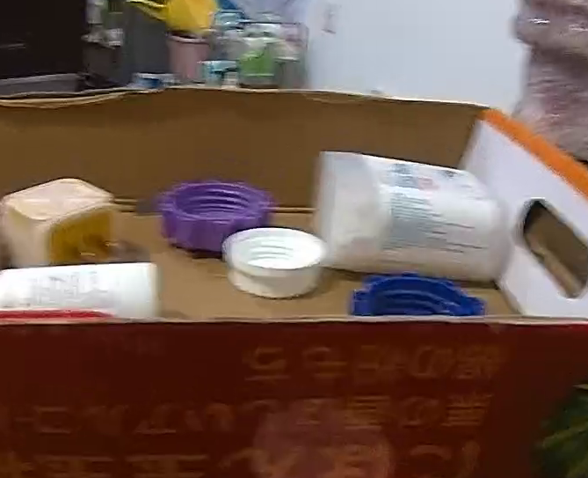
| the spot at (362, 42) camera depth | 64 in |
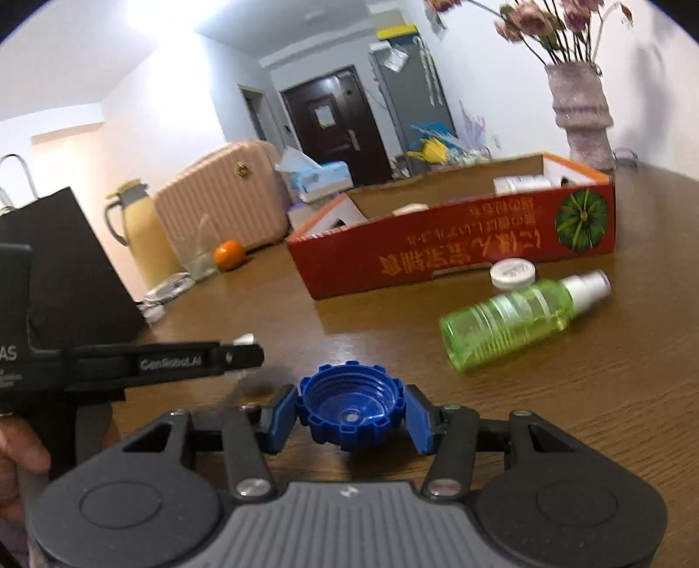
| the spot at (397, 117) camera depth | 103 in |
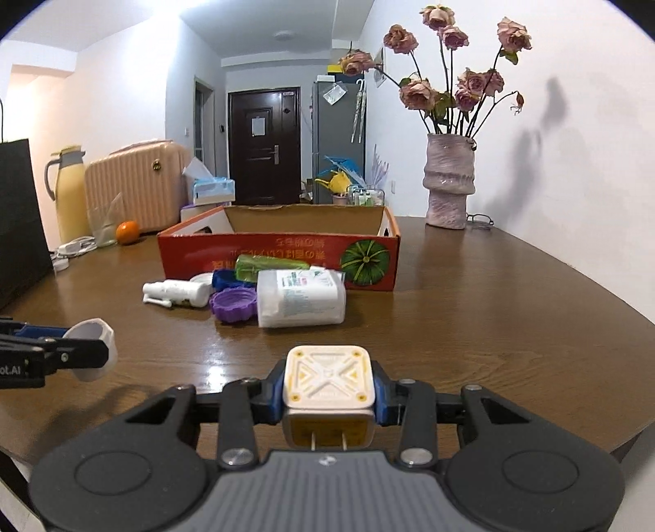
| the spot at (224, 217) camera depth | 22 in |
